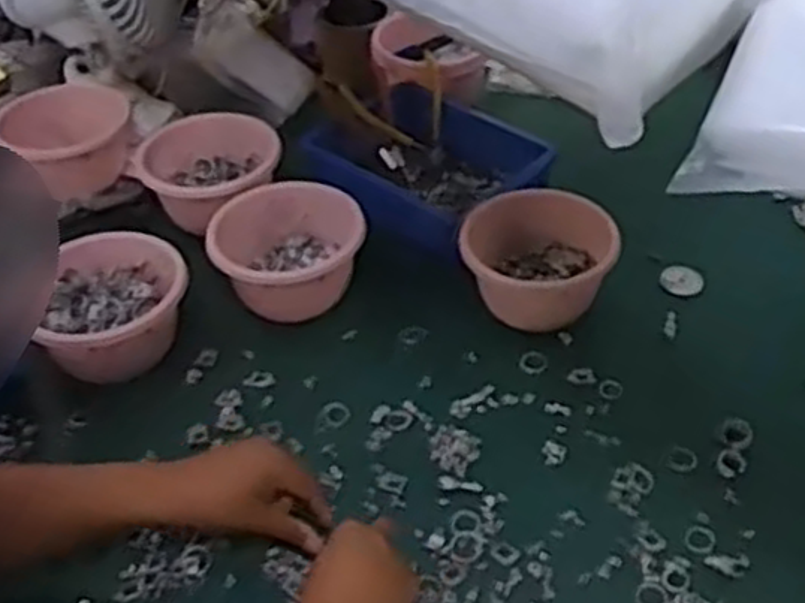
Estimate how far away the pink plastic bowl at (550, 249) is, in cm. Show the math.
Opposite edges: (458, 249), (621, 249)
Physical span ≈ 16.0 cm
Apparent span = 621 - 458 = 163 px
Focal length ≈ 1040 px
Distance = focal length × physical span / apparent span = 1040 × 16.0 / 163 = 102.1 cm
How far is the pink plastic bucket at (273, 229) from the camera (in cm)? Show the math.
Opposite edges: (204, 241), (364, 241)
Physical span ≈ 16.1 cm
Apparent span = 364 - 204 = 160 px
Distance = focal length × physical span / apparent span = 1040 × 16.1 / 160 = 104.7 cm
